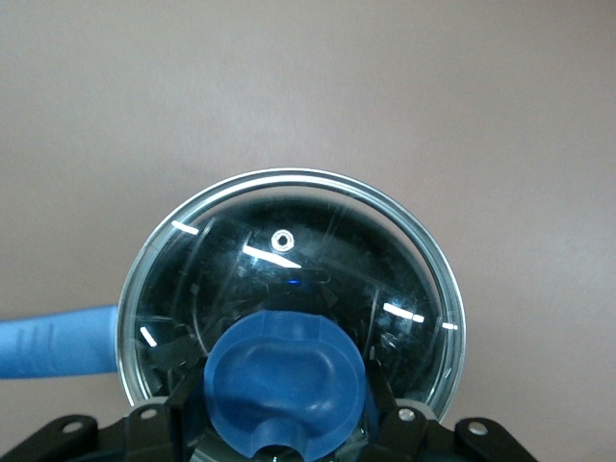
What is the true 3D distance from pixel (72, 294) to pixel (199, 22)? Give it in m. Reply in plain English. Going straight from pixel (72, 294) to pixel (199, 22) covers 0.220m.
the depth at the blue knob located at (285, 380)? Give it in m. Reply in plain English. The camera is separated from the blue knob located at (285, 380) by 0.137m.
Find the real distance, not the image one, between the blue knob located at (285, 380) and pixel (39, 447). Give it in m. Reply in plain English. The distance of the blue knob located at (285, 380) from pixel (39, 447) is about 0.073m.
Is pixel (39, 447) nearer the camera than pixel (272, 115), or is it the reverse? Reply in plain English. Checking pixel (39, 447) against pixel (272, 115), the one with less depth is pixel (39, 447).
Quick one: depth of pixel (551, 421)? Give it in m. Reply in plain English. From the viewpoint of this photo, pixel (551, 421) is 0.302m away.
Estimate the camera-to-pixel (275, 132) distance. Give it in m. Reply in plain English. From the lens, pixel (275, 132) is about 0.273m away.
